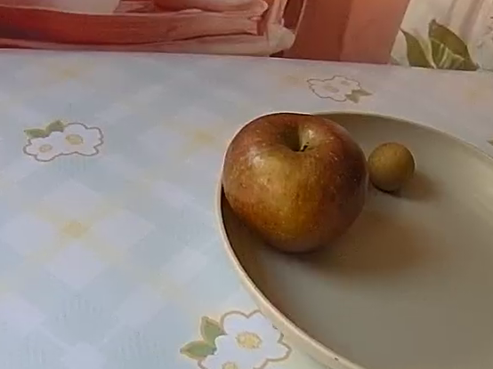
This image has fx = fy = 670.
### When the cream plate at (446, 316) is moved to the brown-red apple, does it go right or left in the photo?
Left.

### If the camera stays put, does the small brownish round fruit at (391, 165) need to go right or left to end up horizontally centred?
Left.

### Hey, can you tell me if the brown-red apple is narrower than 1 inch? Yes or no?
No.

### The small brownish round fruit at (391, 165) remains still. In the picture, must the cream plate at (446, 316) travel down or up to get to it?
Up.

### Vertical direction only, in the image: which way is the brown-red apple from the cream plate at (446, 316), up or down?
Up.

